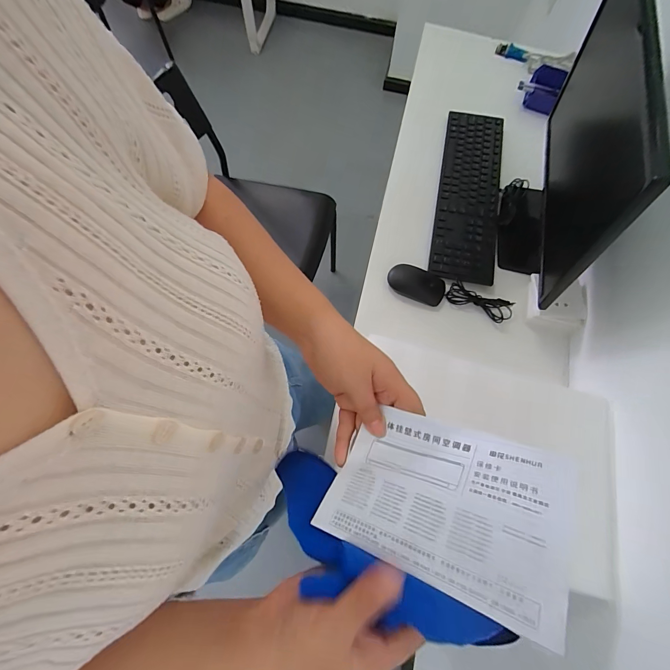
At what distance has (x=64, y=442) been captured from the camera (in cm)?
14.0

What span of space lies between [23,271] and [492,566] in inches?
11.09

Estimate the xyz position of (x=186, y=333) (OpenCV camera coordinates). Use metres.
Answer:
(-0.083, -0.001, 0.191)

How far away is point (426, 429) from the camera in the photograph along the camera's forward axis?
0.297 m

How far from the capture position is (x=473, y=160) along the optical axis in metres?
0.747

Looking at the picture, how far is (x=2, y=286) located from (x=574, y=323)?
0.747 meters

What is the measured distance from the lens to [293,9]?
186.6cm

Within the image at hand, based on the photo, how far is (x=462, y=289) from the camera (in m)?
0.638

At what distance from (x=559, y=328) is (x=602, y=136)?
1.579 ft

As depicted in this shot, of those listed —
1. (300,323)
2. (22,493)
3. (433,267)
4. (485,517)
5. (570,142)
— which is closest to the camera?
(22,493)

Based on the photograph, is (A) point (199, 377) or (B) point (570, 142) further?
(B) point (570, 142)

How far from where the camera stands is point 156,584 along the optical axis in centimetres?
18.1

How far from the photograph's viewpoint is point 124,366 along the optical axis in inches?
6.32

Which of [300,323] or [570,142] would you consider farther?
[570,142]

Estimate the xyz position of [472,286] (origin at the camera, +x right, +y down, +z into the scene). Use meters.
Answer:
(0.263, -0.093, 0.654)

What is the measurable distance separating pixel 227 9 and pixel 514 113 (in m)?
1.959

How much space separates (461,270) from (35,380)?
65.0 cm

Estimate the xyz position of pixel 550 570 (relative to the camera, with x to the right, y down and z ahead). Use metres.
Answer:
(0.125, 0.138, 0.200)

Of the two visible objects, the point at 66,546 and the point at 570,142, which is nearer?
the point at 66,546

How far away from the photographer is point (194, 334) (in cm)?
19.5

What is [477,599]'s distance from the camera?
0.201m

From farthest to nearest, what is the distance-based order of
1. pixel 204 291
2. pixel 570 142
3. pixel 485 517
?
1. pixel 570 142
2. pixel 485 517
3. pixel 204 291

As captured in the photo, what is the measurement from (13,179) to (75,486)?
124 mm
